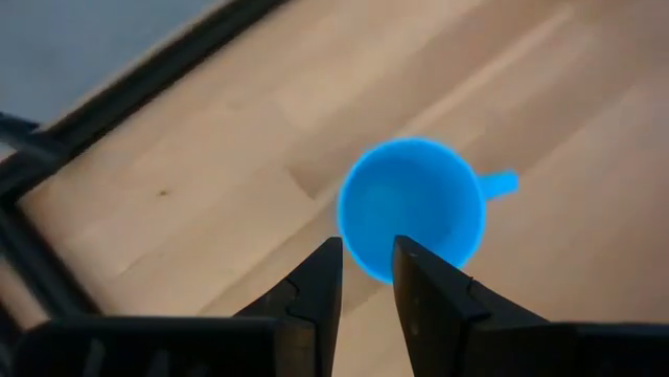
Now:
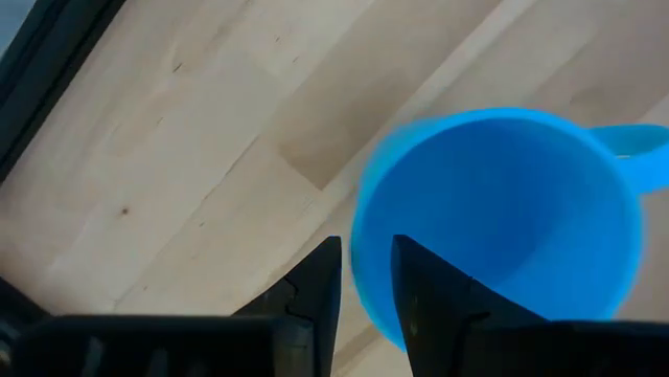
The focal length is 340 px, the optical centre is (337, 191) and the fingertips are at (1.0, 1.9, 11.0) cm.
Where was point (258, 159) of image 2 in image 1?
[271, 172]
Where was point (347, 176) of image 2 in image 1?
[331, 190]
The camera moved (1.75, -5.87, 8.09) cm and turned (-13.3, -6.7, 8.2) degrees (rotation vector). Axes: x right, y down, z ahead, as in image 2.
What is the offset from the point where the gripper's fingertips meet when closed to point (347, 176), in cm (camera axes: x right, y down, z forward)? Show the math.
In image 1: (331, 190)
Lens distortion: small
Without the rotation = (331, 190) rotated by (13.3, 6.7, -8.2) degrees = (365, 108)
Shift in y = 108 - 176 = -68 px
Pixels from centre = 108 - 191 = -83 px
Depth = (focal length · move down - pixels from centre · move ahead) / shift = (340 · (-5.87) - (-83) · 8.09) / (-68) = (-1995.8 - (-671.47)) / (-68) = -1324.33 / (-68) = 19.5 cm
Right of the camera = (x - centre x) · depth / focal length = (347 - 337) · 19.5 / 340 = 0.6 cm
Down from the camera = (y - centre y) · depth / focal length = (176 - 191) · 19.5 / 340 = -0.9 cm
From the fingertips = (right, down, depth) - fingertips = (0.6, -0.9, 19.5) - (1.0, 1.9, 11.0) = (-0.4, -2.8, 8.5) cm
Between the fingers? no
